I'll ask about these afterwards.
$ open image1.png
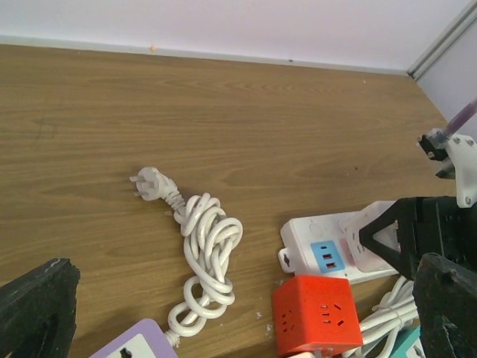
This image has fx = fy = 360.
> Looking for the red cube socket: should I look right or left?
Right
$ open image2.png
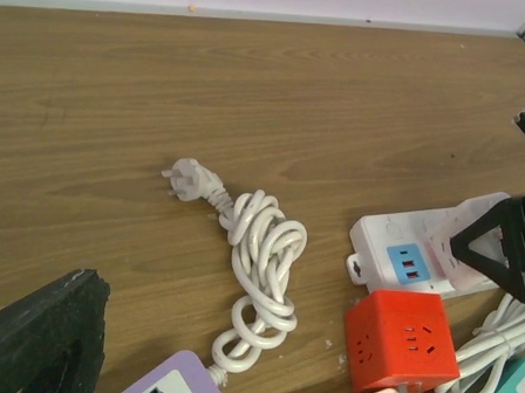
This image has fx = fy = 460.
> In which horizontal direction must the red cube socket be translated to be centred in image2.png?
Left
